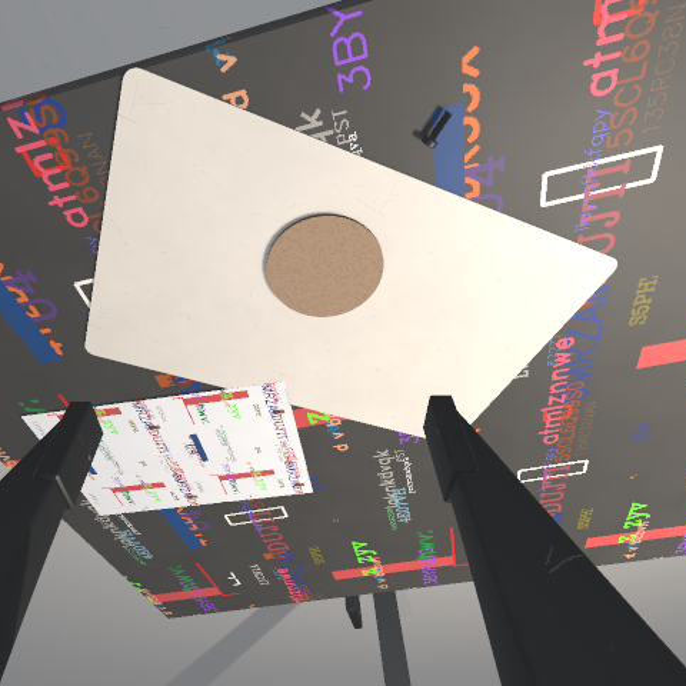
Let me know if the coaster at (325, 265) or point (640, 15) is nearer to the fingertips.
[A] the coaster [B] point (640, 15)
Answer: [A]
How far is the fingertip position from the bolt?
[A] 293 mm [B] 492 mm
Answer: [A]
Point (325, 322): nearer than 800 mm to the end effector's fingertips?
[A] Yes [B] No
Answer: [A]
